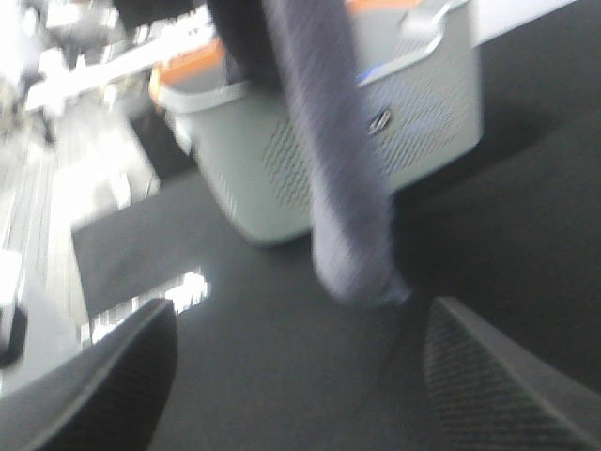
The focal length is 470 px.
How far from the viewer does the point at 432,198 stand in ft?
1.621

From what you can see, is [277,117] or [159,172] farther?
[159,172]

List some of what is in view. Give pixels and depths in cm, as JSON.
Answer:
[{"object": "towel", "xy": [338, 160], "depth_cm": 20.2}]

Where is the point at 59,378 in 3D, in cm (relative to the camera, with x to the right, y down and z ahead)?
(-4.0, 2.8, 7.9)

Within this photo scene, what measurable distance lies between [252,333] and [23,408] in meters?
0.348

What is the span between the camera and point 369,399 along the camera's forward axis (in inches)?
12.96

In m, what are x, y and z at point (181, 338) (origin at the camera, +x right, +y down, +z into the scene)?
(-0.108, 0.117, 0.427)

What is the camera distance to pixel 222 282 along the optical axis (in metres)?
0.477

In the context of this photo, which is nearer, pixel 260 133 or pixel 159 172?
pixel 260 133

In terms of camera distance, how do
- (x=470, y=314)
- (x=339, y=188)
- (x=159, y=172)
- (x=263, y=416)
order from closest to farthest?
1. (x=470, y=314)
2. (x=339, y=188)
3. (x=263, y=416)
4. (x=159, y=172)

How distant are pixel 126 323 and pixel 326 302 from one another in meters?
0.326

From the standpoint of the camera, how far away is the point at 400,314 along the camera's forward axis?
0.383 meters

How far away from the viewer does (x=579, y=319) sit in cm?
33.7

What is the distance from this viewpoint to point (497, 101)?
62.5 cm

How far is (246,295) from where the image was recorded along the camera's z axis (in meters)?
0.450

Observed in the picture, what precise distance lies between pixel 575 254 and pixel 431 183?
0.165 meters

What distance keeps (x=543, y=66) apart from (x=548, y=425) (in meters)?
0.714

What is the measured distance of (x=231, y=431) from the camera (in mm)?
338
